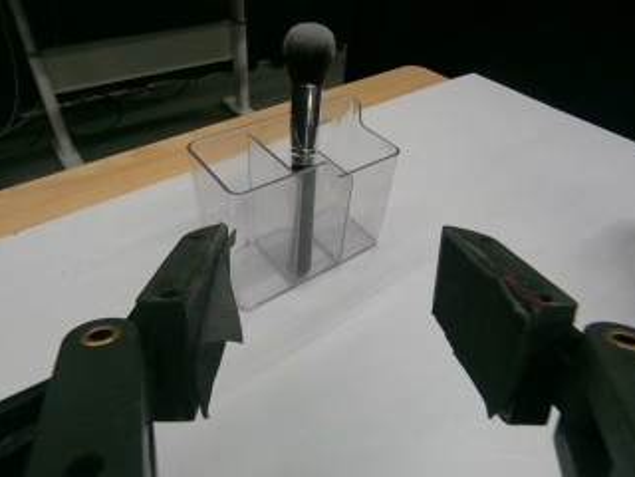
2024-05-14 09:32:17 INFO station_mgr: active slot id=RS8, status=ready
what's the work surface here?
A wooden table with a white covering
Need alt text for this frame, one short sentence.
An open robot gripper faces a makeup brush standing in a clear divided container.
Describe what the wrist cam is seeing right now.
A clear plastic organizer with several compartments sits on a white-covered table, with a makeup brush standing bristles-up in it. Two dark gripper fingers are open in the foreground. The background is dim, with a pale metal-framed structure at the upper left.
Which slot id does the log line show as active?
RS8
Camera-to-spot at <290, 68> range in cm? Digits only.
26.9
